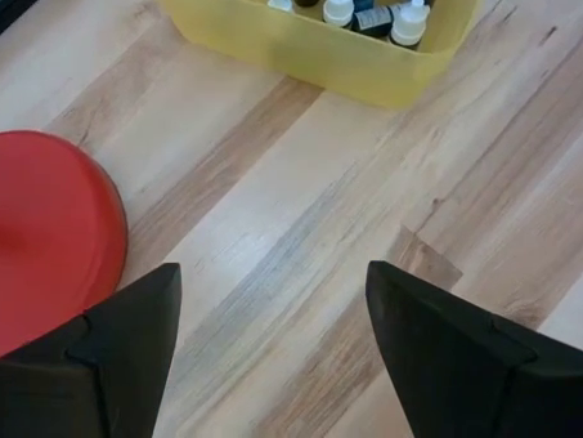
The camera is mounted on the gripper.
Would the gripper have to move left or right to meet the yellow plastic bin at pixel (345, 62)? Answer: Right
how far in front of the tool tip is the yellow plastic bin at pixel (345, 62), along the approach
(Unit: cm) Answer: 14.6 centimetres
